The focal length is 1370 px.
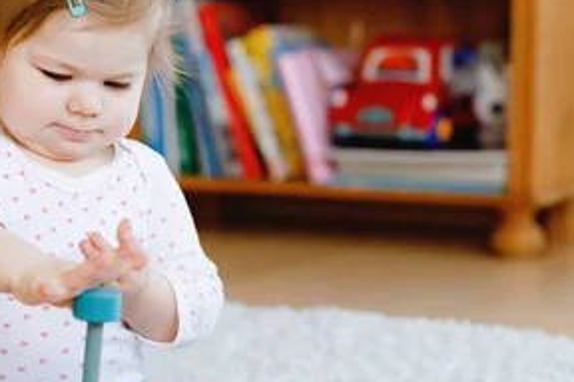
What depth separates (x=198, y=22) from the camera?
254 cm

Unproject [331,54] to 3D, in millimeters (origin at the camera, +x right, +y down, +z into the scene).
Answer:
(83, -256, 2603)

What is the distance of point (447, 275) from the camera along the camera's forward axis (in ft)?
7.15

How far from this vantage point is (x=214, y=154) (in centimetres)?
259

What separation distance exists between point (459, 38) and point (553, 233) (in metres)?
0.42

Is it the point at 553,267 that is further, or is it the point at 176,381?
the point at 553,267

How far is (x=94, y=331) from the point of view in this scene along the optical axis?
81 cm

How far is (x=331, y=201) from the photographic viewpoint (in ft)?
9.35

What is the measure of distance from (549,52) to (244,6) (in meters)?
0.66

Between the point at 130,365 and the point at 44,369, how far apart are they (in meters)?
0.08

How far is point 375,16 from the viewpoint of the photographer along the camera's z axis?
274 centimetres

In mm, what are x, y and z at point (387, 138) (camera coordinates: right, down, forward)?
(174, -91, 2401)

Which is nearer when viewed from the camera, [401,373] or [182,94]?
[401,373]

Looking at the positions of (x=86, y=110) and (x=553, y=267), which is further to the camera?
(x=553, y=267)

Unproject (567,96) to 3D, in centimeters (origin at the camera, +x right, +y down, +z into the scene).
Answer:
(48, -16, 241)

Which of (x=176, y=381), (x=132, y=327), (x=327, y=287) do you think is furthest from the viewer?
(x=327, y=287)

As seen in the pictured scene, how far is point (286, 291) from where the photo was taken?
6.66ft

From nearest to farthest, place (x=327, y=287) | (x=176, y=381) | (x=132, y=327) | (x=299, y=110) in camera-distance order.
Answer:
1. (x=132, y=327)
2. (x=176, y=381)
3. (x=327, y=287)
4. (x=299, y=110)

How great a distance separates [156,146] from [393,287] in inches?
28.8

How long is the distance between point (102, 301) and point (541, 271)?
153cm

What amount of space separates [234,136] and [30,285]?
1750 millimetres

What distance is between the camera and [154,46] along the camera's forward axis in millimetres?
1013

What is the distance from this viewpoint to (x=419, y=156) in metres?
2.38
